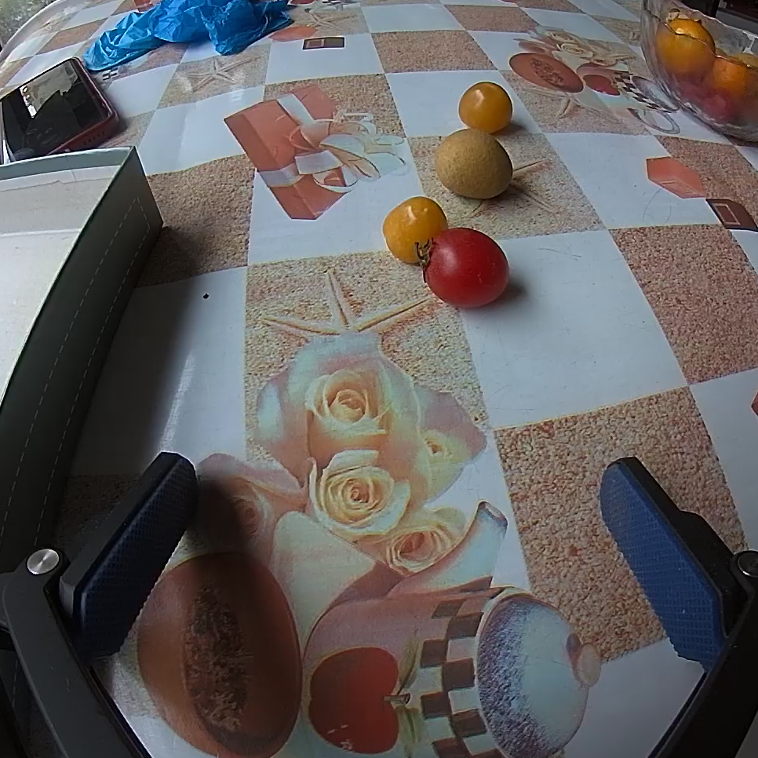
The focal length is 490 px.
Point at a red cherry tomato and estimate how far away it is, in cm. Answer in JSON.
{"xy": [468, 271], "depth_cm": 13.1}
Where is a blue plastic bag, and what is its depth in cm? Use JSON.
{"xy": [224, 9], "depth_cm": 25.9}
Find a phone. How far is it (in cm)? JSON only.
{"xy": [58, 111], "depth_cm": 21.8}
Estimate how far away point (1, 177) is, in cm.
14.3
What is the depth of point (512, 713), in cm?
7.9
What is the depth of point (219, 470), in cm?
11.3
